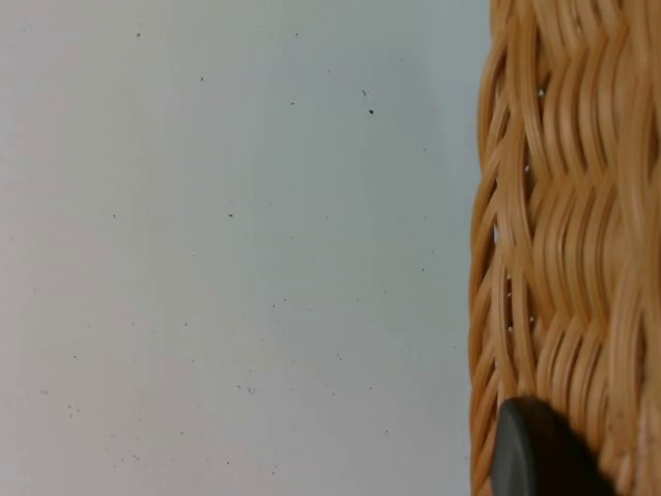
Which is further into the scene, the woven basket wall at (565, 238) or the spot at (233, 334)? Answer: spot at (233, 334)
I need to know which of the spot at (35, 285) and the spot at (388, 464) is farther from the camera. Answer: spot at (388, 464)
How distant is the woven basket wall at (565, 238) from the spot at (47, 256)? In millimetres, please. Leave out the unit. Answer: 233
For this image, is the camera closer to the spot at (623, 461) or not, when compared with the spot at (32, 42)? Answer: yes
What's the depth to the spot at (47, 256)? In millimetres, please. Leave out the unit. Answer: 273
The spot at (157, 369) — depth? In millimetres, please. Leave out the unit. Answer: 284
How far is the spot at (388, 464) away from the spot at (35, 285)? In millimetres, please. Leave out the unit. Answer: 183
